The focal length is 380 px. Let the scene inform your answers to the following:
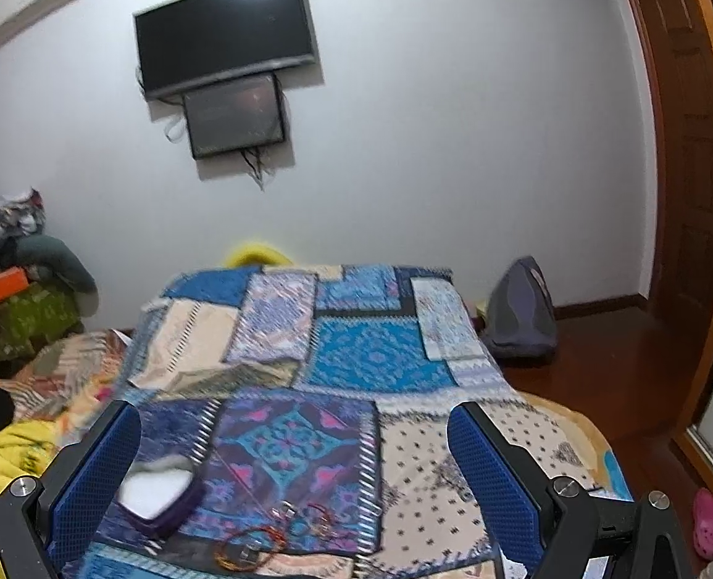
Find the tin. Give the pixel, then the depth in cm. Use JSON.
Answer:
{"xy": [161, 496], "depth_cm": 30.8}

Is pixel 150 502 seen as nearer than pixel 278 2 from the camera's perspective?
Yes

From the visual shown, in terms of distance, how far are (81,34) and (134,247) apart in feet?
3.794

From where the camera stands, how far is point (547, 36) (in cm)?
132.4

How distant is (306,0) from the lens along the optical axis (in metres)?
1.242

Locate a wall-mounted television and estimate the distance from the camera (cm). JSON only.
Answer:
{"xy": [226, 33], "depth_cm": 120.9}

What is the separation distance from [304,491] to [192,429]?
17.2 cm

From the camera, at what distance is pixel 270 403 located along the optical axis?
1.537ft

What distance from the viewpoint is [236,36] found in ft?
4.002

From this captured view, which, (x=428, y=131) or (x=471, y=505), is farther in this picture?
(x=428, y=131)

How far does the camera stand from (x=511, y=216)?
1611 millimetres

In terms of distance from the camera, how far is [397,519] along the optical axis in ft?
1.027

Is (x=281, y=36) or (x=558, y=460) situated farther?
(x=281, y=36)

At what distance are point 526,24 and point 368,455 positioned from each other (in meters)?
1.841

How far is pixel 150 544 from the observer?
264 millimetres

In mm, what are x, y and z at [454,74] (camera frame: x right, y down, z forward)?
(443, -891, 1388)

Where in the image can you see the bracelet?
(247,554)

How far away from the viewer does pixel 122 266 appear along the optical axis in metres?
1.575

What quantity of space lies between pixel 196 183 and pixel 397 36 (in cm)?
106.5

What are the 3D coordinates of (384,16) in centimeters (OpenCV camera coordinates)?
(17.0, -112.3, 128.8)
